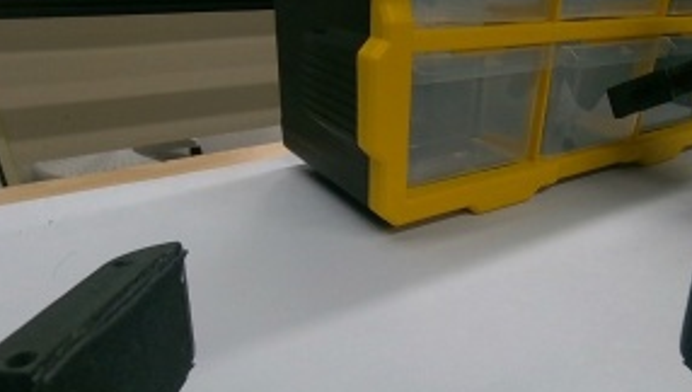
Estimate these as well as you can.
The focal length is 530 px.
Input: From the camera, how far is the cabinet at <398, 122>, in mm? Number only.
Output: 291
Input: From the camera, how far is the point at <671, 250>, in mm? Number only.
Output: 306
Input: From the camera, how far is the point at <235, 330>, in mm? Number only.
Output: 245
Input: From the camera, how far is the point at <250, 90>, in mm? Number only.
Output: 1493
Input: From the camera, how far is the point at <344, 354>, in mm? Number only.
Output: 228
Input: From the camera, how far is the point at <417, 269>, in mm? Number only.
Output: 292
